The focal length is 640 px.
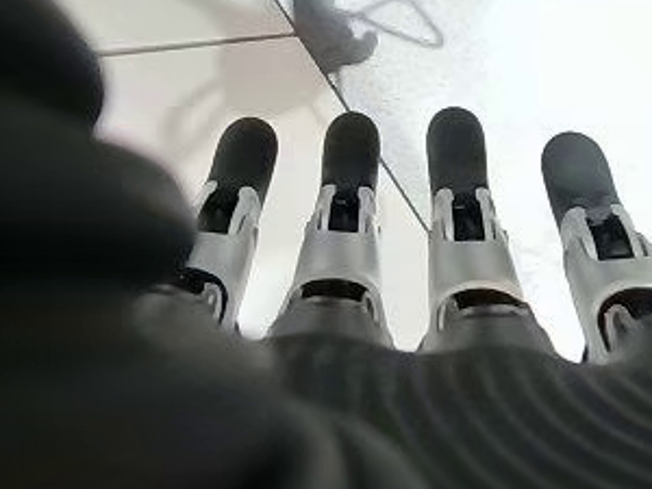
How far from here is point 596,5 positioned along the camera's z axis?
48.8 centimetres

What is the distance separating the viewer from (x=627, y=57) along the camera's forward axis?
19.58 inches

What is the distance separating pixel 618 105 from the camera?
1.677ft

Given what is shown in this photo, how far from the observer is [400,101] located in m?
0.544

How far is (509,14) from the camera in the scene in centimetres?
50.4

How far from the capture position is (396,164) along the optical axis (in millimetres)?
561

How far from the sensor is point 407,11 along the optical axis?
0.519m

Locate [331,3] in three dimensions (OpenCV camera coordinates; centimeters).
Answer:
(0.4, -20.7, 52.9)

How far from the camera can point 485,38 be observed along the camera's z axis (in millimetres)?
514

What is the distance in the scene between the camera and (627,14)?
486 mm

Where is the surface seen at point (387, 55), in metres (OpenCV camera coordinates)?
(0.053, -0.162, 0.534)
